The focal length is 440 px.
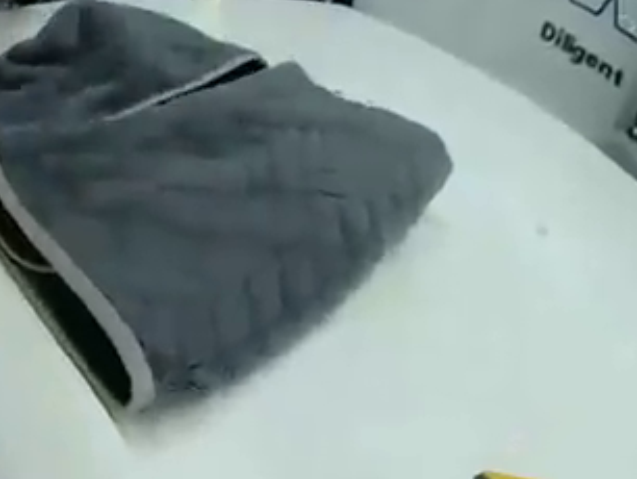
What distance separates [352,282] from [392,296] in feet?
0.074

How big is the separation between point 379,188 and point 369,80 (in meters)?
0.320

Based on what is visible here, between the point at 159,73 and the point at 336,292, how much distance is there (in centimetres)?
20.0

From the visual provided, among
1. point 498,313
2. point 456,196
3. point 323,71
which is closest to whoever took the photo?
point 498,313

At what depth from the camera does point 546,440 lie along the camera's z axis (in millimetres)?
177

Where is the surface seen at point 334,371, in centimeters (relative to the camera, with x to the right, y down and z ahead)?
(0.8, 5.2, 17.2)

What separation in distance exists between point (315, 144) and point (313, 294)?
86mm

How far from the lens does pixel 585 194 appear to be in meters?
0.477

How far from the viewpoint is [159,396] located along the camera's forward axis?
137 millimetres

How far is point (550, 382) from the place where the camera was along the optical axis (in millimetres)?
208

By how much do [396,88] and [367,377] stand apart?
0.419 meters

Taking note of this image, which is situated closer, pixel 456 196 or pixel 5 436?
pixel 5 436

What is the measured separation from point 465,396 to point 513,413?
0.095ft

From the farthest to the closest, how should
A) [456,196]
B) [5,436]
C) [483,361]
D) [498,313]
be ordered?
[456,196] > [498,313] > [483,361] > [5,436]

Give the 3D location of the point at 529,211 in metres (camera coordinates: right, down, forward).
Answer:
(0.190, -0.028, 0.362)

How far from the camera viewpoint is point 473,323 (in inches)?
8.74

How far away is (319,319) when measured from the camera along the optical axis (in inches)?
7.44

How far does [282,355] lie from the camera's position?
6.67 inches

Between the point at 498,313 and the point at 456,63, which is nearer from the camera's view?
the point at 498,313

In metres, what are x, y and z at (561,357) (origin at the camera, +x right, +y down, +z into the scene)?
(0.147, 0.063, 0.226)

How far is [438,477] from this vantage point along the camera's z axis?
0.148 meters

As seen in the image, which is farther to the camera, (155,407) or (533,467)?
(533,467)

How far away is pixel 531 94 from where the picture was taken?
7.395 ft
